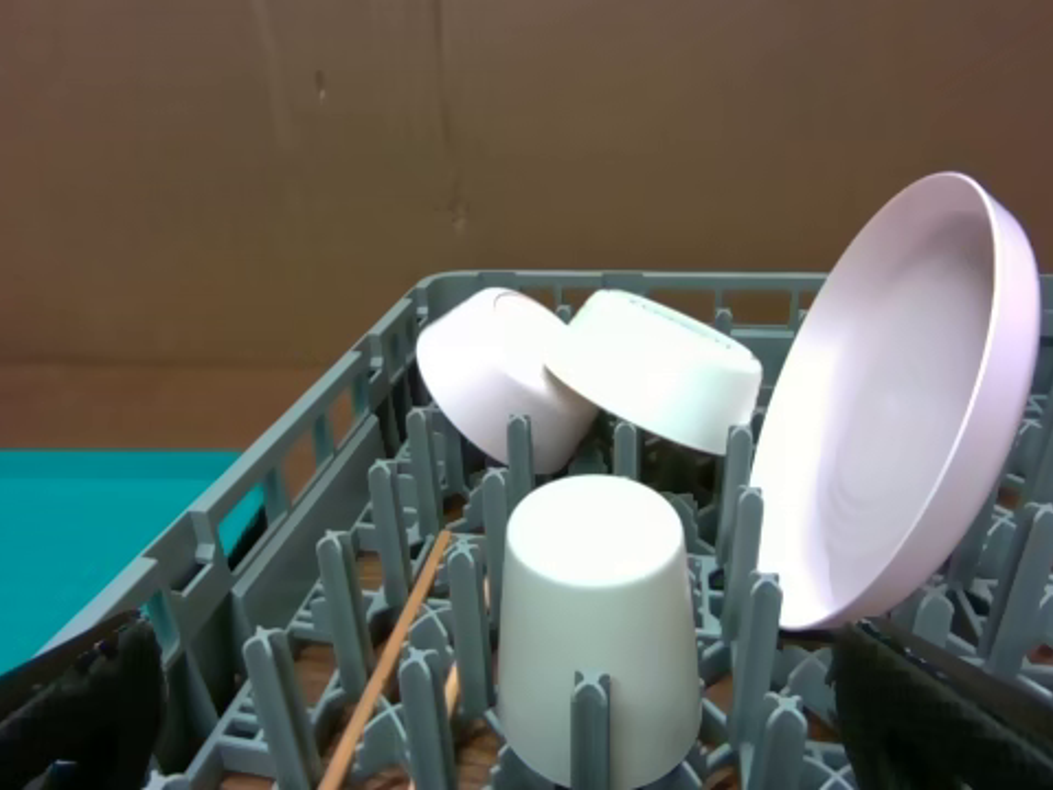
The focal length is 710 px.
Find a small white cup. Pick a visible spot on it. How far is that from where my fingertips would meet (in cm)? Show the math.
Where the fingertips would meet: at (497, 653), depth ≈ 9.5 cm
Small white cup: at (595, 615), depth ≈ 20.3 cm
Ahead = object depth - fingertip depth = 20.3 - 9.5 = 10.8 cm
Right of the fingertips ≈ 2.8 cm
Down from the fingertips ≈ 2.9 cm
Total distance = √(ahead² + right² + down²) = √(10.8² + 2.8² + 2.9²) = 11.5 cm
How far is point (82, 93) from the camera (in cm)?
59.4
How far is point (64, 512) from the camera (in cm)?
46.0
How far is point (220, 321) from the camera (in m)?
0.667
